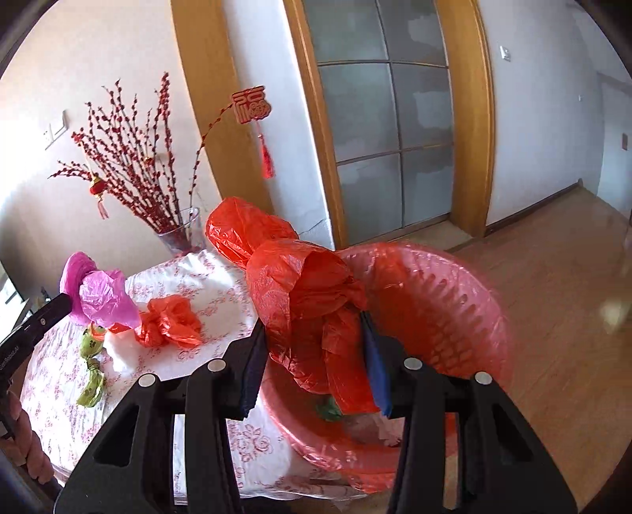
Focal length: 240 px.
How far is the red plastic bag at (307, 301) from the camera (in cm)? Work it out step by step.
Physical size ≈ 4.8 cm
Opposite edges: (264, 324), (353, 277)
Size in the image = √((353 - 264)² + (324 - 277)²) = 101 px
Distance = focal length · physical size / size in the image = 240 · 4.8 / 101 = 11.4 cm
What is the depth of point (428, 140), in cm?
120.6
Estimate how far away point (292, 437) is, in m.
0.16
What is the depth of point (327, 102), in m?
0.98
